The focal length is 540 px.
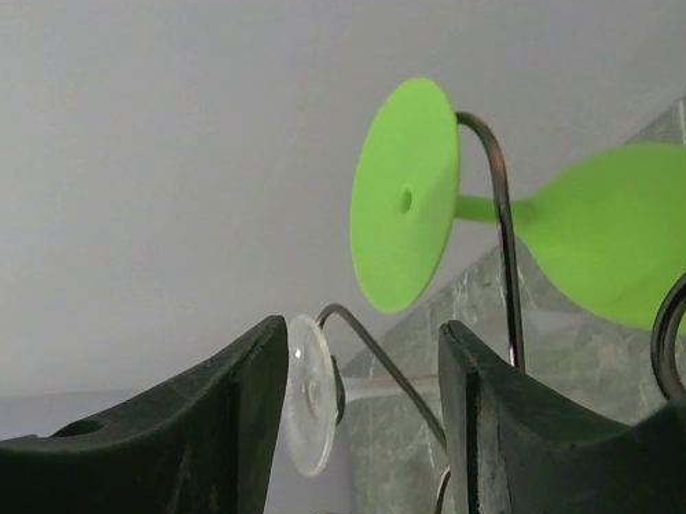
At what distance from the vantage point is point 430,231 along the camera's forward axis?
0.154 metres

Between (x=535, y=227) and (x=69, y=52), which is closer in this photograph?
(x=535, y=227)

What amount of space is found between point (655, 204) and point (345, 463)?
932mm

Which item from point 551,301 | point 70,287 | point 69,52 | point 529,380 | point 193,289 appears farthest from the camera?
point 193,289

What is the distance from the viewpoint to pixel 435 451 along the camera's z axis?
2.412ft

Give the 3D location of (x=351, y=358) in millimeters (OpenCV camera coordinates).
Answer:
(16, 186, 998)

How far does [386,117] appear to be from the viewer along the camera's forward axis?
0.186 meters

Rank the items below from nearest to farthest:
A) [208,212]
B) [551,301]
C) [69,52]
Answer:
1. [69,52]
2. [208,212]
3. [551,301]

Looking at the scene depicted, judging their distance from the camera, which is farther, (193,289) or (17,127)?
(193,289)

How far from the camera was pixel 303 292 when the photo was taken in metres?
0.693

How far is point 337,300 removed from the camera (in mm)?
738

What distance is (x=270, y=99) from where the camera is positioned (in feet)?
1.262

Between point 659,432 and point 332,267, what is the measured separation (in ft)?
1.991

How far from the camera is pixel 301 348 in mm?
250

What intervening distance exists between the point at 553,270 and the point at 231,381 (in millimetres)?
142

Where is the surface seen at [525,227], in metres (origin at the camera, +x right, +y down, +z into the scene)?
(0.067, -0.011, 0.194)

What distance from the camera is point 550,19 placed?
1.147 ft

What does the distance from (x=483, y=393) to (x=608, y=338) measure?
456 millimetres

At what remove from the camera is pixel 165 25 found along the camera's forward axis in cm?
31.9

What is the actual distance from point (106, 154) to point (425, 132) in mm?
323

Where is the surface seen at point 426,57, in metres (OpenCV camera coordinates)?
(0.058, -0.137, 0.368)

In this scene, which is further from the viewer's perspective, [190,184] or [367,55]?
[190,184]

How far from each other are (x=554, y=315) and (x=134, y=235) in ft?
1.392
